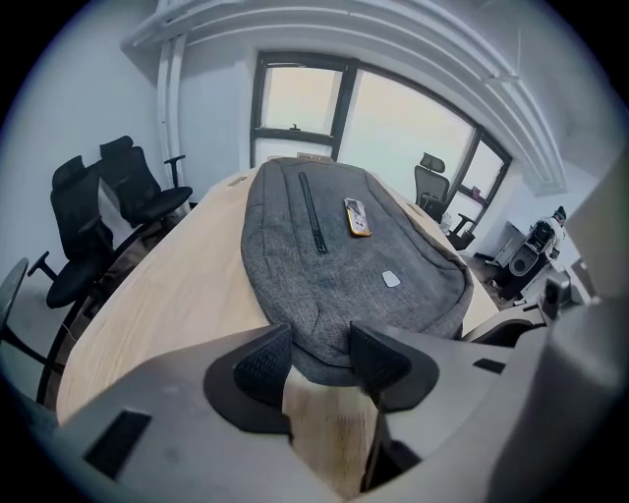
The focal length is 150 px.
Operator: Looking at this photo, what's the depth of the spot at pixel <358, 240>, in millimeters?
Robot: 211 mm
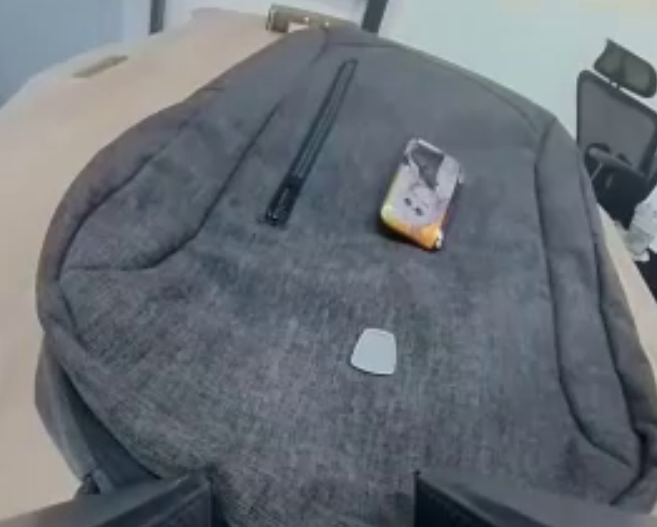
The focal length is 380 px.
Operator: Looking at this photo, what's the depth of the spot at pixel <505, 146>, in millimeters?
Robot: 285 mm
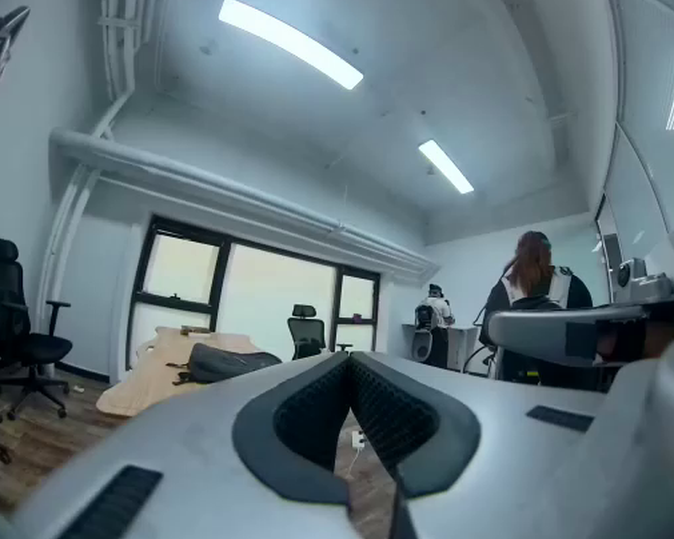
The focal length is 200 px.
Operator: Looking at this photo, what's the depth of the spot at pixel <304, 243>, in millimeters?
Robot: 2466 mm
